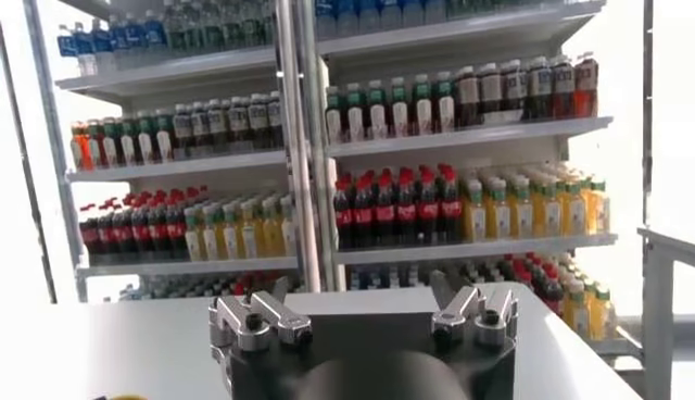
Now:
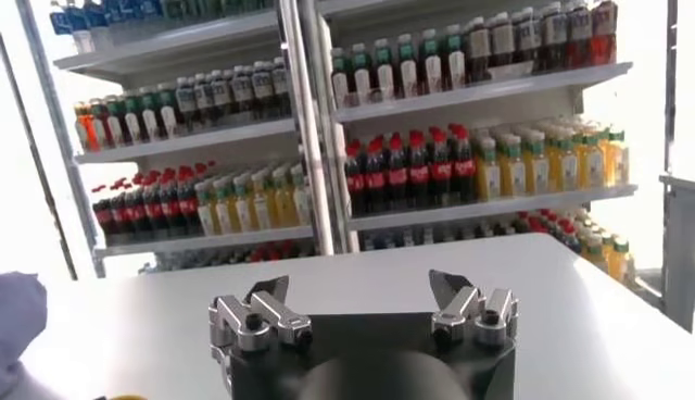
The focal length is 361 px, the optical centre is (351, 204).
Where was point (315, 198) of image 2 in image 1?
[303, 228]
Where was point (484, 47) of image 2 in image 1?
[473, 94]
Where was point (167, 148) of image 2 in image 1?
[160, 171]
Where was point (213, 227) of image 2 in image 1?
[199, 253]
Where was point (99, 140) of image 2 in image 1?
[93, 160]
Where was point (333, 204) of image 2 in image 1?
[321, 236]
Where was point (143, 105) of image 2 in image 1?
[140, 129]
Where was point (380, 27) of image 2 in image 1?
[376, 69]
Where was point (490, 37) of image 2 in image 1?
[479, 85]
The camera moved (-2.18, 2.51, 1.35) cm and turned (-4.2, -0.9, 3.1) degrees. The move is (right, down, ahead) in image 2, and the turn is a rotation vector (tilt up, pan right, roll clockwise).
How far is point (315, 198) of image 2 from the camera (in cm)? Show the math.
Match in image 1: (303, 228)
Lens distortion: small
Corrected for the turn = (303, 228) rotated by (4.2, 0.9, -3.1) degrees = (310, 204)
Disparity in y = 204 - 198 = 6 px, too small to triangulate
Depth by eye ≈ 109.2 cm
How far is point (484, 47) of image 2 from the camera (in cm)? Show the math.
Match in image 1: (473, 94)
Lens distortion: small
Corrected for the turn = (473, 94) rotated by (4.2, 0.9, -3.1) degrees = (476, 57)
Disparity in y = 57 - 47 = 10 px
Pixels from centre = 57 - 204 = -147 px
Depth = (focal length * move down - pixels from centre * move ahead) / disparity = (361 * 2.51 - (-147) * 1.35) / 10 = (906.11 - (-198.45)) / 10 = 1104.56 / 10 = 110.5 cm
